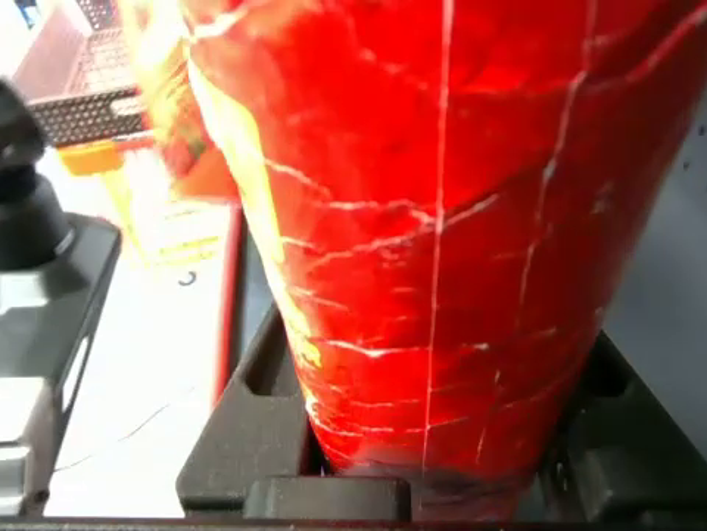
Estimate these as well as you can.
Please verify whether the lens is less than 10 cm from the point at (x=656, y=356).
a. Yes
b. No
b. No
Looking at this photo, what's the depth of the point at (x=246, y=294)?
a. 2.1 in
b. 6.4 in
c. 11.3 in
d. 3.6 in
c. 11.3 in
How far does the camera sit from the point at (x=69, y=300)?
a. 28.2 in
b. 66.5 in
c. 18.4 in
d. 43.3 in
c. 18.4 in
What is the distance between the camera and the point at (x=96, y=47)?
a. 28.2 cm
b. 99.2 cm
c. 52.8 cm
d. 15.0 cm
b. 99.2 cm
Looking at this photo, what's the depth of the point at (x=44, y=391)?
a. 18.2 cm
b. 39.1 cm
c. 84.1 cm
b. 39.1 cm
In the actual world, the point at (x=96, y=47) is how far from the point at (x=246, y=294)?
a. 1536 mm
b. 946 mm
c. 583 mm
b. 946 mm
